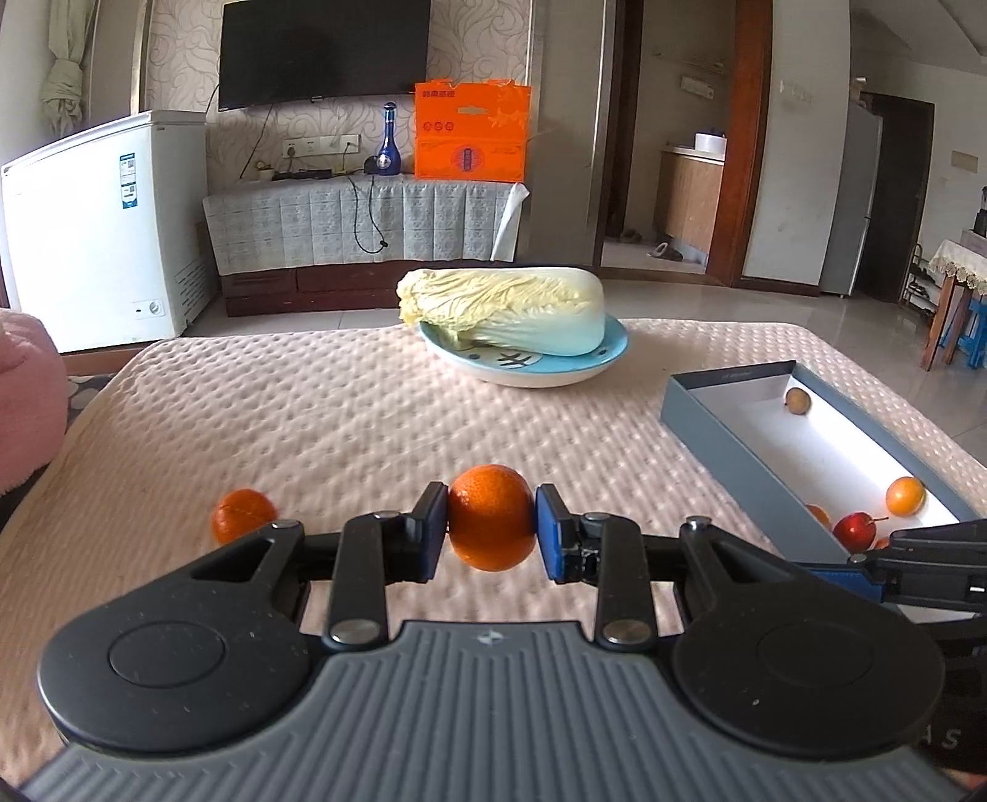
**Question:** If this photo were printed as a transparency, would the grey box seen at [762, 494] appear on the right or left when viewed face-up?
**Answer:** right

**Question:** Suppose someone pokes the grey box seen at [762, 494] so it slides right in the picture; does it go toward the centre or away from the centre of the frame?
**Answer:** away from the centre

